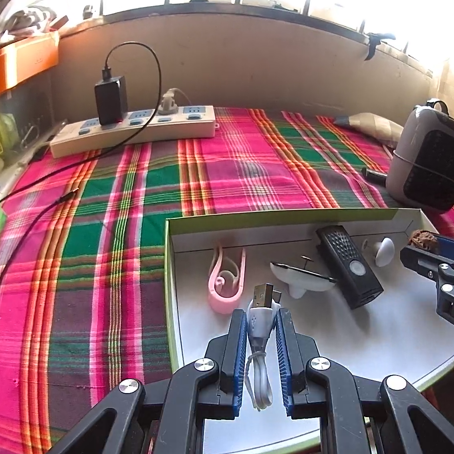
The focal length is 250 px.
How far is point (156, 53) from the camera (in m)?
0.325
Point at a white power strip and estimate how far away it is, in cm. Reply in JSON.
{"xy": [191, 120], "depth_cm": 28.4}
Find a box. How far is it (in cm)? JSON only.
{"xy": [398, 334], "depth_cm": 16.0}
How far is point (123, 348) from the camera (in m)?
0.128
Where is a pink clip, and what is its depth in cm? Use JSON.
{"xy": [224, 274], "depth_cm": 15.9}
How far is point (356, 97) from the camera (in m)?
0.467
